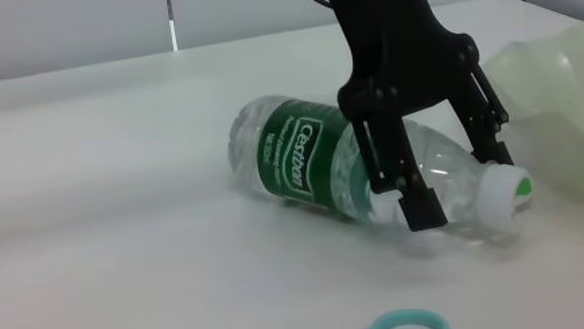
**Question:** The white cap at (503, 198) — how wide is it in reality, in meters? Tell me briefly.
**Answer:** I'd say 0.026 m.

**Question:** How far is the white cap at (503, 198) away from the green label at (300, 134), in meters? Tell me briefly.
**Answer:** Straight line: 0.118 m.

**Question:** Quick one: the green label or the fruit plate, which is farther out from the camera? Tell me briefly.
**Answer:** The fruit plate is farther.

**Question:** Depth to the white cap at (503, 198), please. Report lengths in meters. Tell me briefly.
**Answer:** Roughly 0.401 m from the viewpoint.

